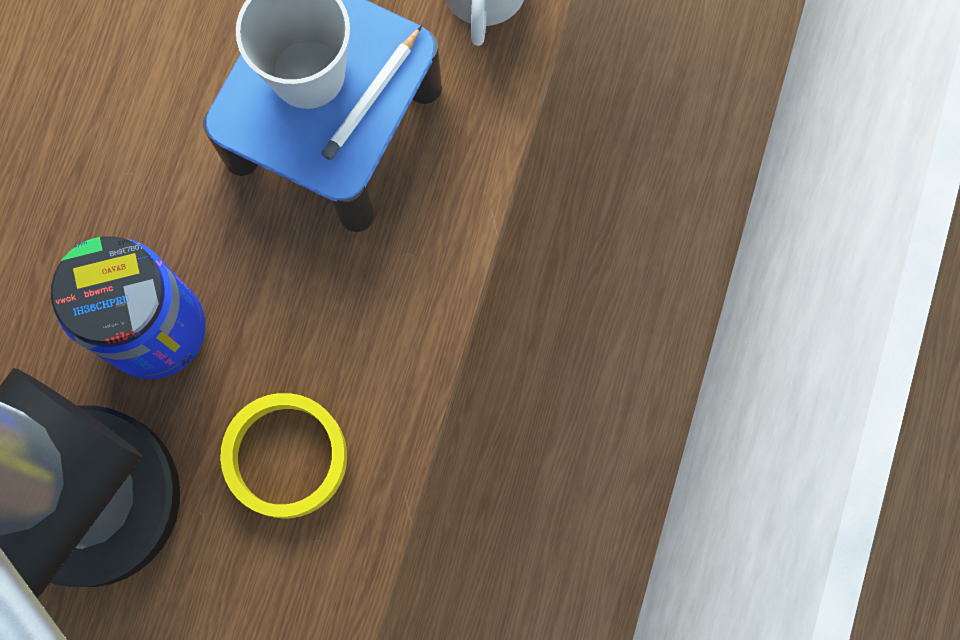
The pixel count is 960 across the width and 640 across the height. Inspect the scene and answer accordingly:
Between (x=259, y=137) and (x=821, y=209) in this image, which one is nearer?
(x=259, y=137)

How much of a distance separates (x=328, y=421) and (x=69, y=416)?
0.771 ft

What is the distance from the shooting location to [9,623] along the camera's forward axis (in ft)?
2.127

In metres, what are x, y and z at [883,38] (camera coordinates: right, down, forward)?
(0.328, -0.229, 1.152)

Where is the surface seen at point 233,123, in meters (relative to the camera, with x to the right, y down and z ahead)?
(-0.184, -0.147, 1.059)

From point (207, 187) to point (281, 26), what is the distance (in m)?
0.168

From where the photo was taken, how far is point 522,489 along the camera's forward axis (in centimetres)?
175.0

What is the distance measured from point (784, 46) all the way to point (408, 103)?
3.067 ft

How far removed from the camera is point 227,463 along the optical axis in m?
1.077

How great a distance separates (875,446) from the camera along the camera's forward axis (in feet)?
2.684

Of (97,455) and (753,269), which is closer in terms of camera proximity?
(97,455)

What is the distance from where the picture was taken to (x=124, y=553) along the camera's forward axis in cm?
105.4

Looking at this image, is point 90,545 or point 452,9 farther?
point 452,9

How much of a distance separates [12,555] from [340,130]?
37.9cm

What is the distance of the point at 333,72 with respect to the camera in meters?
0.993

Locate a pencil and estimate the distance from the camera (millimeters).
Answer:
[369,96], 1053 millimeters

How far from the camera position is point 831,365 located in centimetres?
97.2

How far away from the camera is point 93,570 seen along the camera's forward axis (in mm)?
1052
